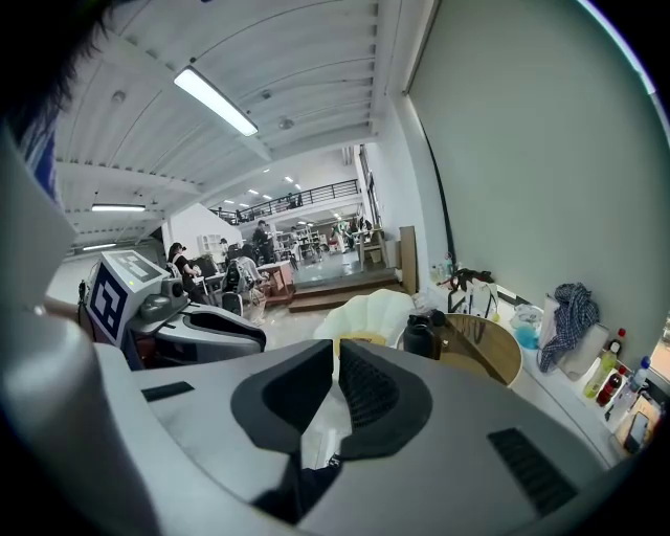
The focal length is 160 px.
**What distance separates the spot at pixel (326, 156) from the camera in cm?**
459

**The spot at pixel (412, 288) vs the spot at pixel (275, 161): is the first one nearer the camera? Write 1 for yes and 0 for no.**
1

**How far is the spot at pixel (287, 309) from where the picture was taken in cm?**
257

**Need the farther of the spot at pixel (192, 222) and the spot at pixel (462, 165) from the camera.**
spot at pixel (192, 222)

